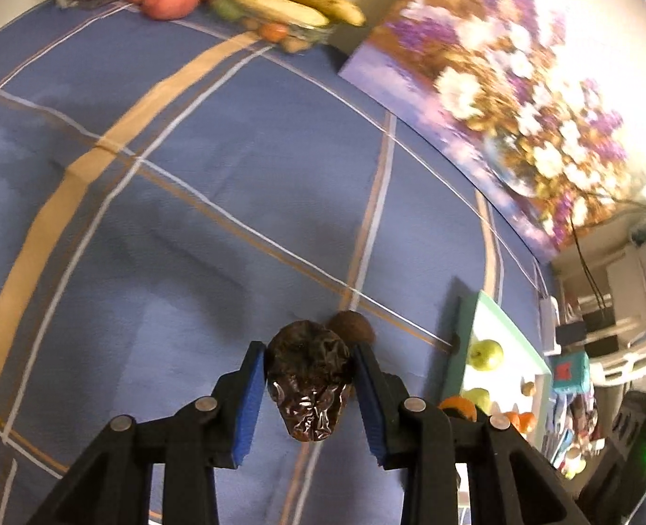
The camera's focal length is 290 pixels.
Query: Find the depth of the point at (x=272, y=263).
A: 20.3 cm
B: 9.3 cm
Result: A
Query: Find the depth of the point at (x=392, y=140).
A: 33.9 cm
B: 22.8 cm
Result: A
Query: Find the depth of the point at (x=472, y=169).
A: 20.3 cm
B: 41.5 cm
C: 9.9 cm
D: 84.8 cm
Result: B
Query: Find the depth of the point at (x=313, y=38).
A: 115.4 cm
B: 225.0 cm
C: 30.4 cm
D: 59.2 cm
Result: C
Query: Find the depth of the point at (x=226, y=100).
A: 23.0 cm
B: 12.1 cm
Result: A
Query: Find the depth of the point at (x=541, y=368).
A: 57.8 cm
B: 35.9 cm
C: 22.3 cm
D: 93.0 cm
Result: B
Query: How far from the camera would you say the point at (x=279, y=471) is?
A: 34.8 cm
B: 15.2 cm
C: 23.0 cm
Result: B
